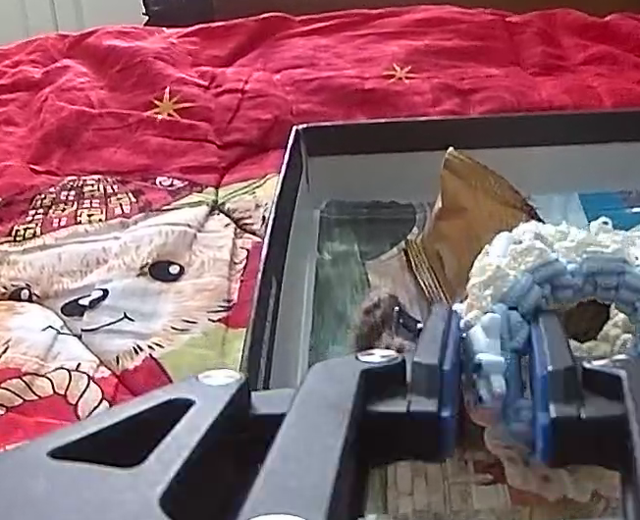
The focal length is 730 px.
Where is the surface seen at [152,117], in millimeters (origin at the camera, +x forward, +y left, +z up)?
(385, 93, 74)

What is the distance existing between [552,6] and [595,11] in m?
0.037

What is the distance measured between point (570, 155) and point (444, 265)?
9.1 cm

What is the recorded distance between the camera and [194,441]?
0.282 ft

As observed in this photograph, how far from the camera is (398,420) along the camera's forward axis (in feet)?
0.340

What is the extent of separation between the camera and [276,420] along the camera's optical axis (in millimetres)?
99

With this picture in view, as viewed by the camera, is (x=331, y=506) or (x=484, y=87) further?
(x=484, y=87)

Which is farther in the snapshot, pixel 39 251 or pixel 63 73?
pixel 63 73

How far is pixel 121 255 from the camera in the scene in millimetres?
294

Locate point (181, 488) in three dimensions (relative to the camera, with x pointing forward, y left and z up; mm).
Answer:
(78, 16, -25)

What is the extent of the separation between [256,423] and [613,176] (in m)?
0.233

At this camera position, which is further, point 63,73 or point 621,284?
point 63,73

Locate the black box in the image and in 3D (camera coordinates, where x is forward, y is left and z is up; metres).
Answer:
(600, 119), at (0.280, -0.114, 0.057)

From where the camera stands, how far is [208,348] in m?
0.251

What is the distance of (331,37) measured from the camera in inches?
18.07

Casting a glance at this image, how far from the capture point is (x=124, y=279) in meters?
0.282

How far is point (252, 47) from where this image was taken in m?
0.463

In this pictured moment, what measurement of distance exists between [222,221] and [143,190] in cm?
5.0
